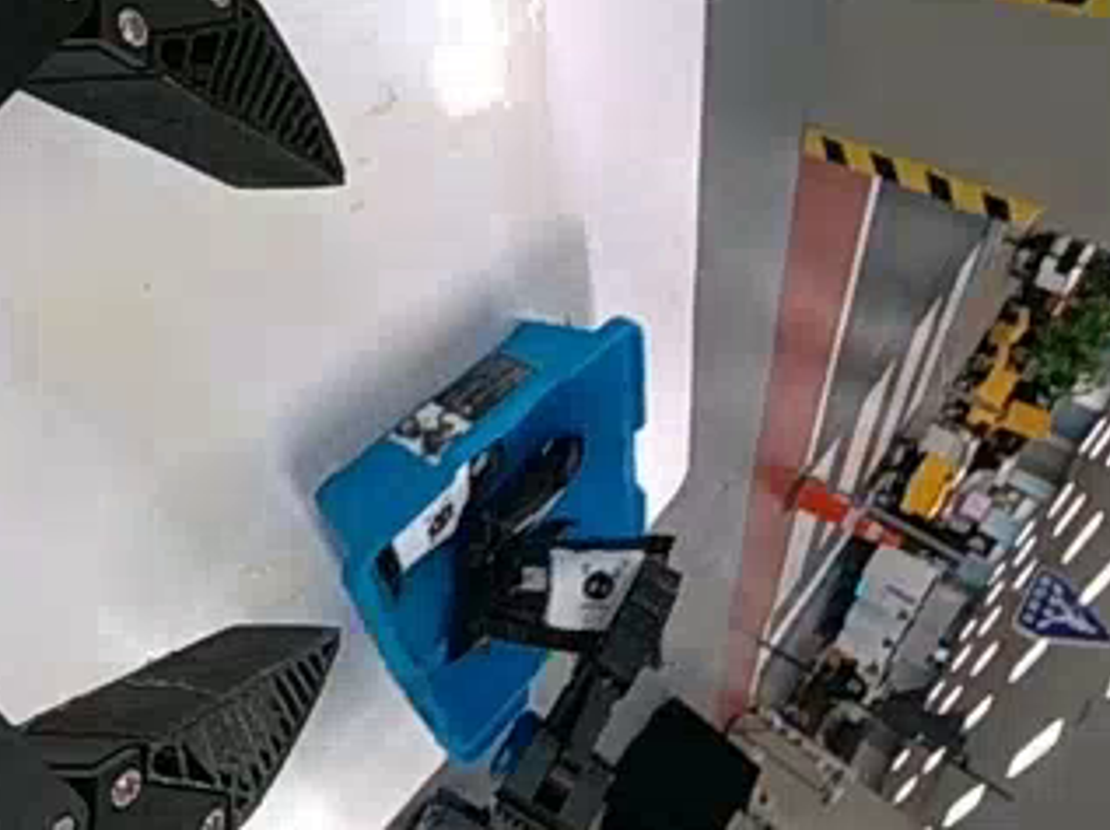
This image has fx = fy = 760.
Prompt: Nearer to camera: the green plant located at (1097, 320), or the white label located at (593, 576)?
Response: The white label is the nearer one.

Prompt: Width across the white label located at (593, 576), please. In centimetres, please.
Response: I'd put it at 5.1 centimetres.

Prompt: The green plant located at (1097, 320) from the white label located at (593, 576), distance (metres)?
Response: I'd say 10.448 metres.

